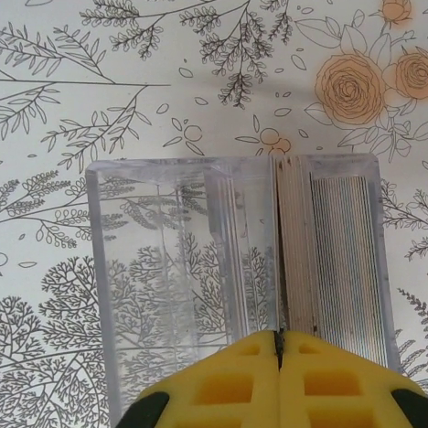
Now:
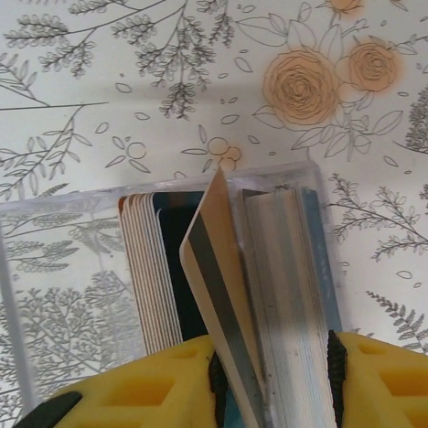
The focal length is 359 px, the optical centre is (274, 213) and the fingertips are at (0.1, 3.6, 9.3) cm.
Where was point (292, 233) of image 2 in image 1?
[356, 219]
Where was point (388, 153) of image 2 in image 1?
[426, 158]
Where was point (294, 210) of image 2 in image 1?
[359, 196]
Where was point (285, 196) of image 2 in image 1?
[352, 181]
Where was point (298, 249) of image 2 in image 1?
[361, 234]
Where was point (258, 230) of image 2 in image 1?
[324, 211]
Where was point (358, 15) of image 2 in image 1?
[407, 26]
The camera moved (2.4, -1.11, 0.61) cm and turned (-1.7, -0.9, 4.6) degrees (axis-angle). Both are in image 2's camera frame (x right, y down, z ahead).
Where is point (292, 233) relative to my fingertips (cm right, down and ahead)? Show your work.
In image 1: (356, 219)
Lens distortion: small
With the camera's turn undone = (356, 219) rotated by (1.7, 0.9, -4.6) degrees = (362, 202)
Shift in x = 362 - 292 = 70 px
Pixels from centre = 362 - 274 = 88 px
Depth = (focal length * move right - pixels from centre * move ahead) / shift = (359 * 2.4 - 88 * 0.61) / 70 = (861.6 - 53.68) / 70 = 807.92 / 70 = 11.5 cm
Right of the camera = (x - centre x) * depth / focal length = (292 - 274) * 11.5 / 359 = 0.6 cm
Down from the camera = (y - centre y) * depth / focal length = (233 - 213) * 11.5 / 359 = 0.6 cm
Offset = (right, down, depth) - fingertips = (0.6, 0.6, 11.5) - (0.1, 3.6, 9.3) = (0.5, -3.0, 2.2) cm
Would closing now pinch that exact spot? no
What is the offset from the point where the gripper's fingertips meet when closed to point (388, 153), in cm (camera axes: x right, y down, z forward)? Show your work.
In image 1: (426, 158)
Lens distortion: small
With the camera's turn undone = (426, 158) rotated by (1.7, 0.9, -4.6) degrees = (428, 134)
Shift in x = 428 - 388 = 40 px
Pixels from centre = 428 - 274 = 154 px
Depth = (focal length * move right - pixels from centre * move ahead) / shift = (359 * 2.4 - 154 * 0.61) / 40 = (861.6 - 93.94) / 40 = 767.66 / 40 = 19.2 cm
Right of the camera = (x - centre x) * depth / focal length = (388 - 274) * 19.2 / 359 = 6.1 cm
Down from the camera = (y - centre y) * depth / focal length = (153 - 213) * 19.2 / 359 = -3.2 cm
Offset = (right, down, depth) - fingertips = (6.1, -3.2, 19.2) - (0.1, 3.6, 9.3) = (6.0, -6.8, 9.9) cm
Would closing now pinch that exact spot? no
